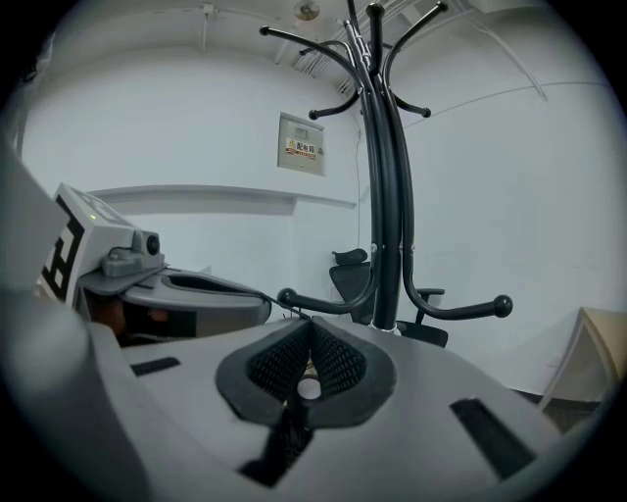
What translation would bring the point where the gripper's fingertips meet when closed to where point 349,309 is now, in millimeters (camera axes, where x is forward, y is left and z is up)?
(55, -49, -22)

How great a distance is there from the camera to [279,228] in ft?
3.918

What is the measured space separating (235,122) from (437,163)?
60.96 inches

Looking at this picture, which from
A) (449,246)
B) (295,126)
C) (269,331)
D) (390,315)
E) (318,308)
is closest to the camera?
(269,331)

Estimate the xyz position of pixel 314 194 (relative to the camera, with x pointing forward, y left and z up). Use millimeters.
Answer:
(1208, -14, 426)

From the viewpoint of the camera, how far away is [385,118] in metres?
0.153

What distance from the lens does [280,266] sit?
1.205m

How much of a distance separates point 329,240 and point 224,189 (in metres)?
0.950

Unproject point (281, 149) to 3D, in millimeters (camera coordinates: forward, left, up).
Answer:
(1070, 257, 778)

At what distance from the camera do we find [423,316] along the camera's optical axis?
0.909 meters

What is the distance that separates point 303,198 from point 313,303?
1158 mm

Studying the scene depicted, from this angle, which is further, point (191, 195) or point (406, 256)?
point (191, 195)

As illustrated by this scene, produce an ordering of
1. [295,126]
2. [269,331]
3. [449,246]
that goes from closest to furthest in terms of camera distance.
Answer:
1. [269,331]
2. [449,246]
3. [295,126]

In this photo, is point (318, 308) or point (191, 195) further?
point (191, 195)

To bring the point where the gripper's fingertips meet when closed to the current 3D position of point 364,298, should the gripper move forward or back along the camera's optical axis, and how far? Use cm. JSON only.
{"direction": "forward", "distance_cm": 6.2}

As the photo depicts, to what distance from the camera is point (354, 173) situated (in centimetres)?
142.9

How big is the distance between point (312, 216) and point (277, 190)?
36.7cm

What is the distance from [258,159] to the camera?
96.1cm

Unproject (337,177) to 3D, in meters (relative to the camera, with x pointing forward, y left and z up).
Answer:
(1.326, -0.230, 0.639)

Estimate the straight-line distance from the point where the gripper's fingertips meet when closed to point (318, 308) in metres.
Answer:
0.049

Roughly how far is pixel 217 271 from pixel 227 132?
100.9 cm

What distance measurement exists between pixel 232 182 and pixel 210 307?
3.426ft

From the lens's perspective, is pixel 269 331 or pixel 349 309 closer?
pixel 269 331

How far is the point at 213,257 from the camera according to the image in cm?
94.1

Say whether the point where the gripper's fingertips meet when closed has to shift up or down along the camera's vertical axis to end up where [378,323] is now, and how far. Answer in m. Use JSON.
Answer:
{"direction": "down", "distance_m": 0.053}

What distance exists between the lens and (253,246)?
1.090 meters

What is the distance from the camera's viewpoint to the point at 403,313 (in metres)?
1.098
